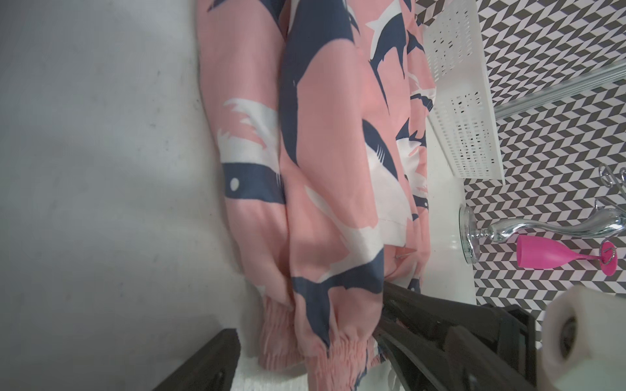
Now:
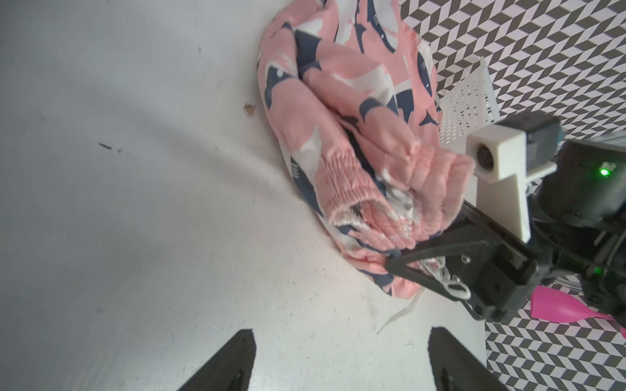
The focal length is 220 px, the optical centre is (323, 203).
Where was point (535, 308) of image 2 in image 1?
[522, 258]
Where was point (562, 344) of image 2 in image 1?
[547, 288]
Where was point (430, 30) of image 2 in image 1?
out of view
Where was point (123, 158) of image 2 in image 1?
out of view
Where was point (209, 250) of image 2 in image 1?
[79, 218]
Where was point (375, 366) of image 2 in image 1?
hidden
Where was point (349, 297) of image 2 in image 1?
hidden
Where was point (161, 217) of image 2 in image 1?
out of view
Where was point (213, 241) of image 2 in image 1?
[89, 200]
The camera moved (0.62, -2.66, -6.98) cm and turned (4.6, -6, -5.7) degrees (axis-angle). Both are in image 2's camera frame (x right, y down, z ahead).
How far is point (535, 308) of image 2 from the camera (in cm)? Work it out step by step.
Match in image 1: (522, 258)
Lens distortion: small, but non-square pixels can throw off triangulation
Depth by eye ~ 58.3 cm
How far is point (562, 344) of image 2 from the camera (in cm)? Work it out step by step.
Match in image 1: (547, 288)
Lens distortion: small, but non-square pixels can throw off triangulation
Depth by eye ~ 58.5 cm
